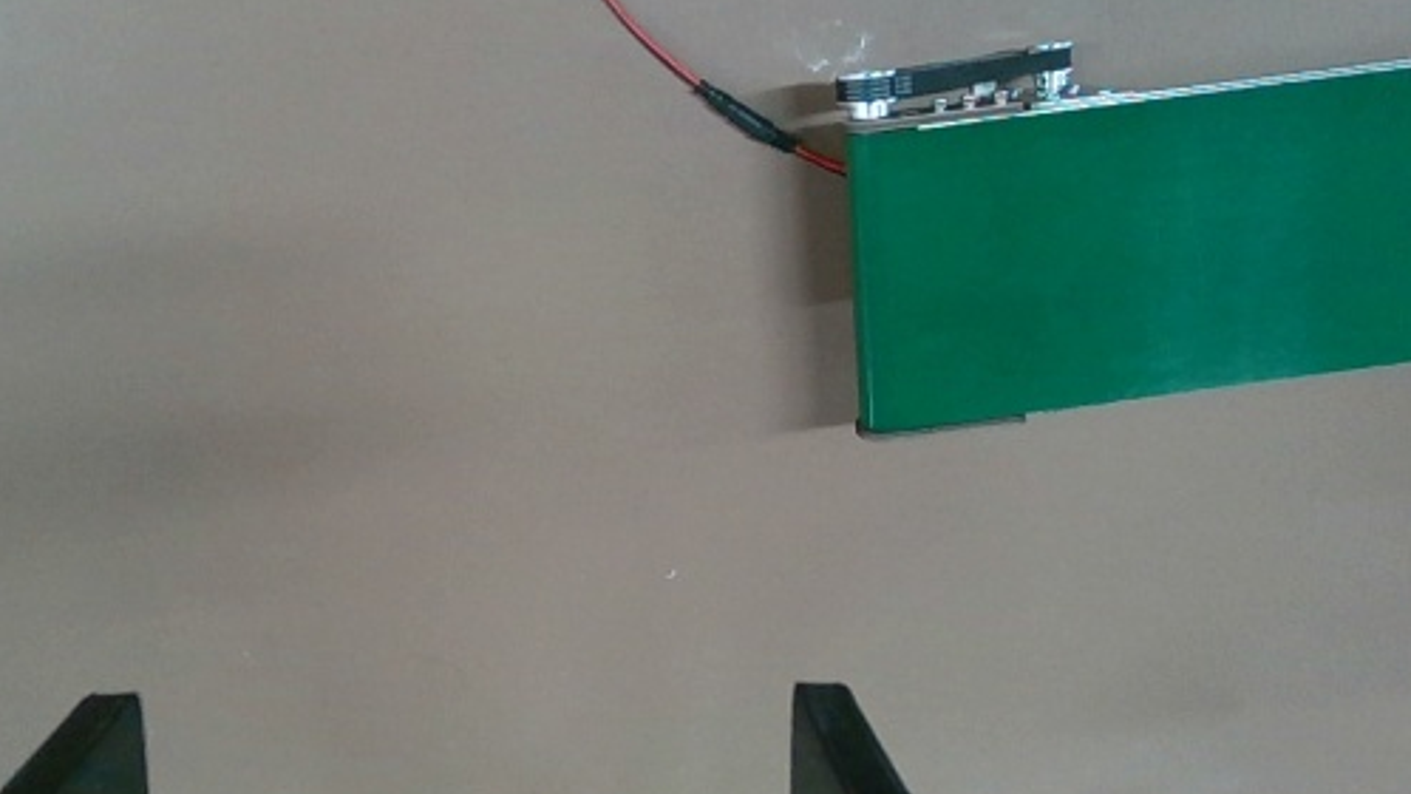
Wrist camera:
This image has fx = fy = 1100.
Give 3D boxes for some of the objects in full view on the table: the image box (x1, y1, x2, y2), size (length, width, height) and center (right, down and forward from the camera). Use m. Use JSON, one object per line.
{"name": "small circuit board", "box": [836, 43, 1080, 122], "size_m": [0.124, 0.027, 0.066], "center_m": [0.115, -0.154, 0.547]}

